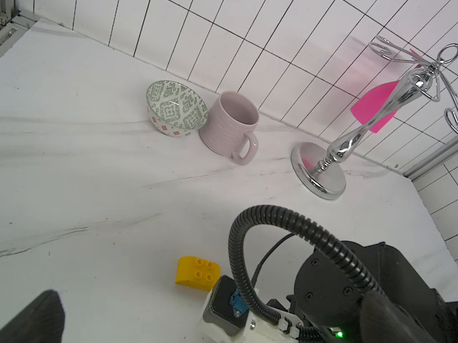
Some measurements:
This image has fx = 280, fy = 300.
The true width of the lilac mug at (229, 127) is 3.8 in.
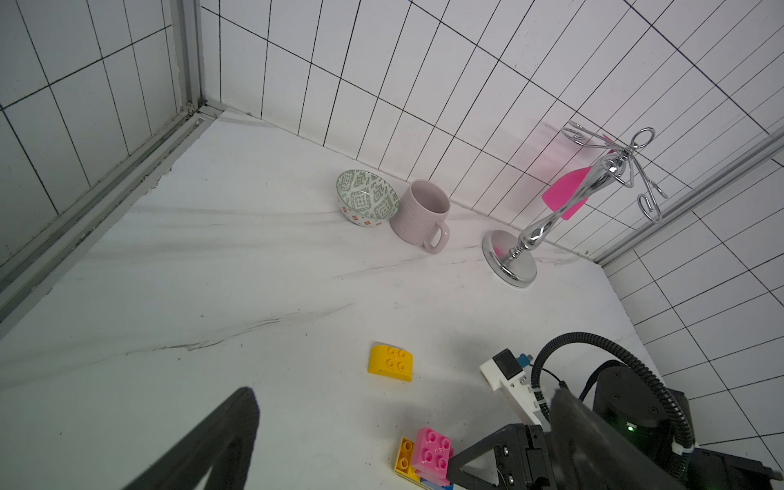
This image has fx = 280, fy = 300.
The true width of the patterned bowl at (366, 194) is 4.4 in.
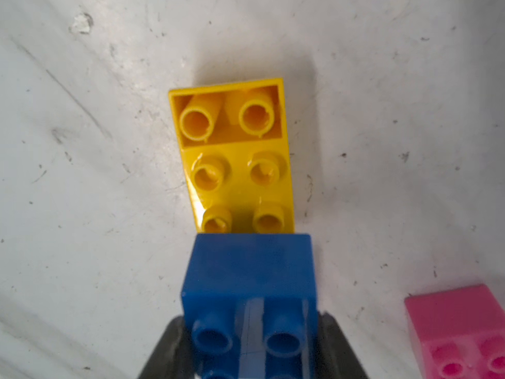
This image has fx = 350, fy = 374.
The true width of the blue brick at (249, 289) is 1.3 in.
